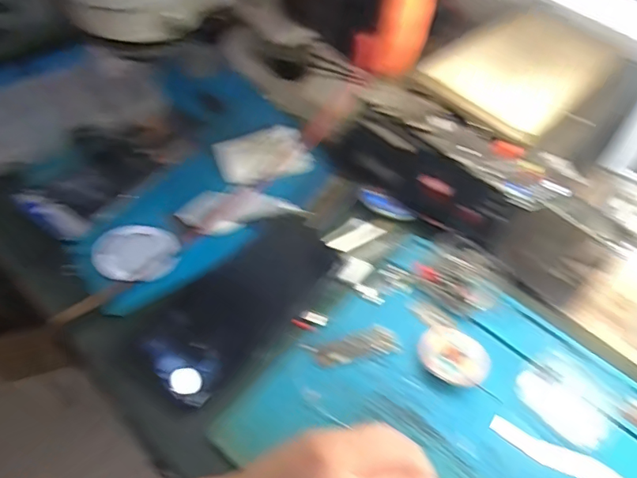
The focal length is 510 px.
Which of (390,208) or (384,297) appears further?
(390,208)

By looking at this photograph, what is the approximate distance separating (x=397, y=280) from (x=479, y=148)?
0.408 ft

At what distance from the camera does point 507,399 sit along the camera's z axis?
0.362m

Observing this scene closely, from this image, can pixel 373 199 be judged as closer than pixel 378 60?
No

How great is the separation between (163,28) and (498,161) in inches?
10.75

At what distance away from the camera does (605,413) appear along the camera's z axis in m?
0.359

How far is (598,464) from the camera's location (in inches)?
13.32

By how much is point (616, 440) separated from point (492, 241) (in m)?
0.176

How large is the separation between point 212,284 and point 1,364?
2.971 feet

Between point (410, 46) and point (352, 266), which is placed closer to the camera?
point (410, 46)

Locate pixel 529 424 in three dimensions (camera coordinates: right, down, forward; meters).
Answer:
(0.153, 0.135, 0.354)

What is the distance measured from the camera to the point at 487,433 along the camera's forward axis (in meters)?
0.351

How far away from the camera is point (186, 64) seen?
56.7 cm

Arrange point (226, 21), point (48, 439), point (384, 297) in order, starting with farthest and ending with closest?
1. point (48, 439)
2. point (226, 21)
3. point (384, 297)

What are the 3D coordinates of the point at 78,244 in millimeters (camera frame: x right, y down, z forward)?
(-200, 6, 426)

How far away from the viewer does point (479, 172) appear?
1.287 ft

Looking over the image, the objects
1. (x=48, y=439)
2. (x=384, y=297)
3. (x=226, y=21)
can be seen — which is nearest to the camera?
(x=384, y=297)

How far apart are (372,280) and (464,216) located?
97 mm

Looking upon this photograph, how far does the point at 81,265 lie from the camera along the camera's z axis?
410 millimetres

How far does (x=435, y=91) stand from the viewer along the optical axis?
0.423 meters

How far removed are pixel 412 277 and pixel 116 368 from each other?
25.3 centimetres

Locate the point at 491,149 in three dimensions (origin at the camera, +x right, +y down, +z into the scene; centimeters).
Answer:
(13.6, -6.8, 40.0)

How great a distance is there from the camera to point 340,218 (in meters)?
0.460
